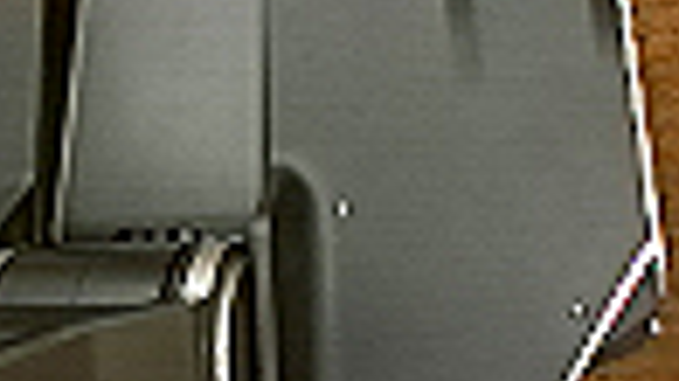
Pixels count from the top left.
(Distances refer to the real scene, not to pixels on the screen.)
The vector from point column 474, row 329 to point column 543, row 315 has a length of 4.0 centimeters.
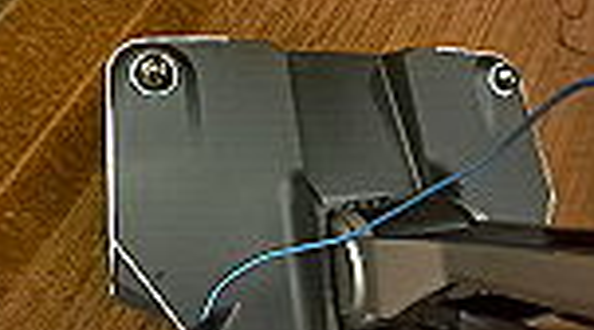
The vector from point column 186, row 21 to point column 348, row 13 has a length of 33.9 centimeters.
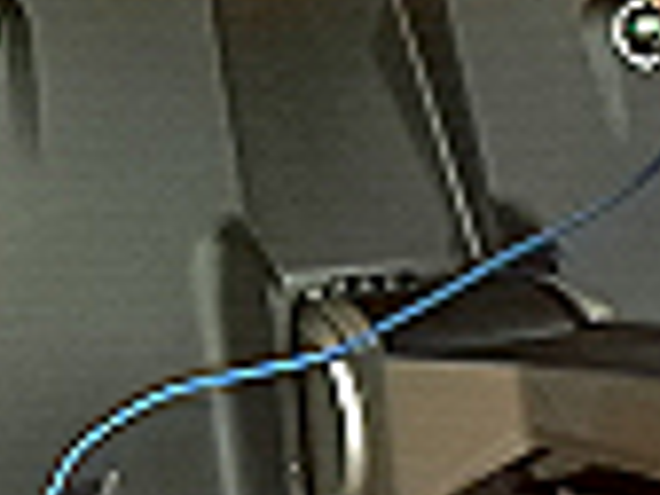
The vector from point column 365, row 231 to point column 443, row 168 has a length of 8.9 centimeters.
